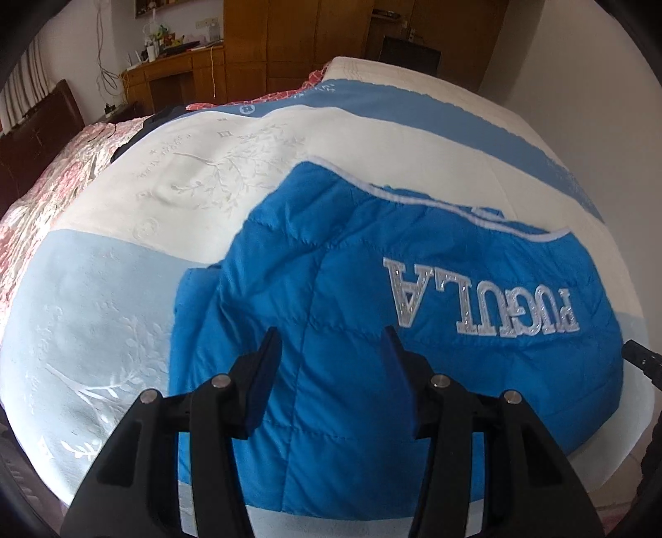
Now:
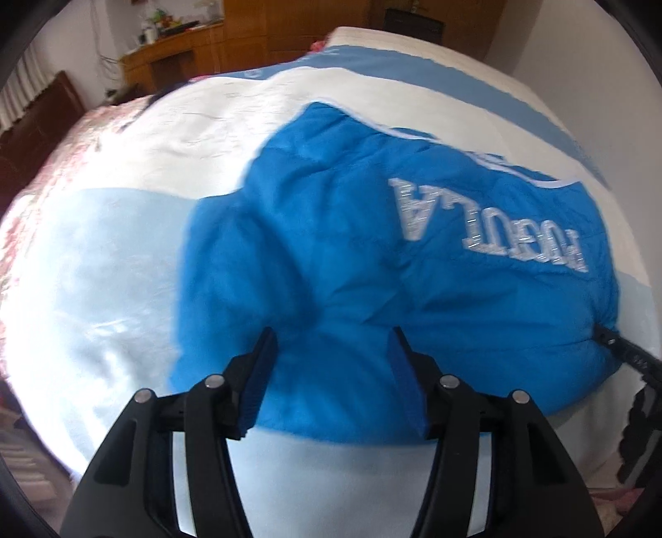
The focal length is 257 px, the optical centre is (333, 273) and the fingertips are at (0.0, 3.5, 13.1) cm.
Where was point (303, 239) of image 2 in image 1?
[290, 328]
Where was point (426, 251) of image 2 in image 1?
[417, 339]
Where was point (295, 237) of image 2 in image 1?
[281, 326]
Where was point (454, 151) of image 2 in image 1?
[450, 214]
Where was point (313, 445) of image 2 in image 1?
[304, 514]
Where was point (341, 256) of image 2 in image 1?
[328, 348]
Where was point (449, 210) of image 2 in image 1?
[442, 292]
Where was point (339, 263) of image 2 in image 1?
[326, 355]
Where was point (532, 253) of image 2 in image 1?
[523, 326]
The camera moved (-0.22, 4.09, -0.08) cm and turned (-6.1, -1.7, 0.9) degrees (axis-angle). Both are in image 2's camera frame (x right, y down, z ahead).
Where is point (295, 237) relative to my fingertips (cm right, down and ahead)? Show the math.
Match in image 1: (281, 326)
Lens distortion: small
Without the rotation = (281, 326) rotated by (6.1, 1.7, -0.9) degrees = (290, 299)
Parallax in y = 299 - 237 = 62 px
Pixels from centre = 299 - 273 = 26 px
Depth = (focal length * move down - pixels from centre * move ahead) / parallax = (257 * 4.09 - 26 * (-0.08)) / 62 = (1051.13 - (-2.08)) / 62 = 1053.21 / 62 = 17.0 cm
Right of the camera = (x - centre x) * depth / focal length = (295 - 333) * 17.0 / 257 = -2.5 cm
Down from the camera = (y - centre y) * depth / focal length = (237 - 273) * 17.0 / 257 = -2.4 cm
From the fingertips = (right, down, depth) - fingertips = (-2.5, -2.4, 17.0) - (0.0, 3.5, 13.1) = (-2.5, -5.9, 3.9) cm
Would closing now pinch that exact spot? no
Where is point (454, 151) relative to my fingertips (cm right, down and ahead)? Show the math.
Match in image 1: (450, 214)
Lens distortion: too large to triangulate
Depth by eye ≈ 21.0 cm
Right of the camera ≈ 11.9 cm
Down from the camera ≈ -11.9 cm
From the fingertips = (right, down, depth) - fingertips = (11.9, -11.9, 21.0) - (0.0, 3.5, 13.1) = (11.9, -15.4, 7.9) cm
Would closing now pinch that exact spot? no
